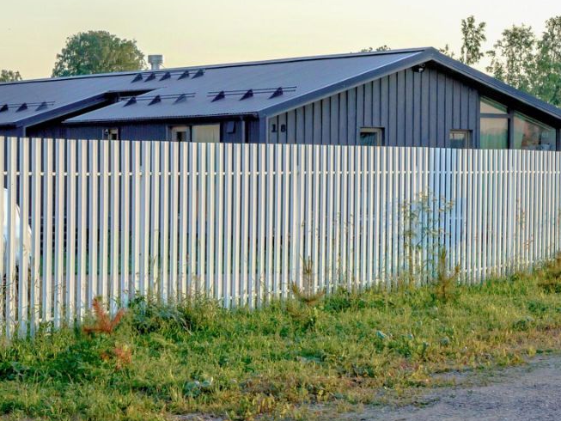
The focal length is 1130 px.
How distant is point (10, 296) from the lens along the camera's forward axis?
9710 millimetres

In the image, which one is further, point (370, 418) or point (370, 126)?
point (370, 126)

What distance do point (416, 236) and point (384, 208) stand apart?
0.63m

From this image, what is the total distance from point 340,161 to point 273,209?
126cm

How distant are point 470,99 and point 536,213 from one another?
31.4ft

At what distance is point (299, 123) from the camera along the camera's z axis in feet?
70.9

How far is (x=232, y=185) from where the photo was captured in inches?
471

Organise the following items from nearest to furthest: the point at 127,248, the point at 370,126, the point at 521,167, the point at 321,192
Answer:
the point at 127,248
the point at 321,192
the point at 521,167
the point at 370,126

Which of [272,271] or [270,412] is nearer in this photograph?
[270,412]

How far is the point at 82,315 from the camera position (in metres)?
10.3

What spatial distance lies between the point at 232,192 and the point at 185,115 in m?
10.0

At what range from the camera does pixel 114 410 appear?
741 centimetres

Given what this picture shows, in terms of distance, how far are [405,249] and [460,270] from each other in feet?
3.37

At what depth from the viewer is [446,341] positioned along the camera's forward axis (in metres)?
10.4

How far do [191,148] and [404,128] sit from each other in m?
12.9

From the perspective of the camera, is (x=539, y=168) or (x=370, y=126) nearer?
(x=539, y=168)

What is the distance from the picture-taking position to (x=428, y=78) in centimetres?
2440

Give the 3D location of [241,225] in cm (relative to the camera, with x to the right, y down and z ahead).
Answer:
(-41, 16, 1209)

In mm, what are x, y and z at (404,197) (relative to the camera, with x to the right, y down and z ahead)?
(1548, -166, 14224)

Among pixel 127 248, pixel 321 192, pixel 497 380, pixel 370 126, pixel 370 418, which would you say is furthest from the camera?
pixel 370 126

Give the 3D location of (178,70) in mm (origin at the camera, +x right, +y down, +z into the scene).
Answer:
(-2564, -3499, 28359)

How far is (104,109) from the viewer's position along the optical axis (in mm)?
25336

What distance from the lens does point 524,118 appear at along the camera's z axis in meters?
26.6
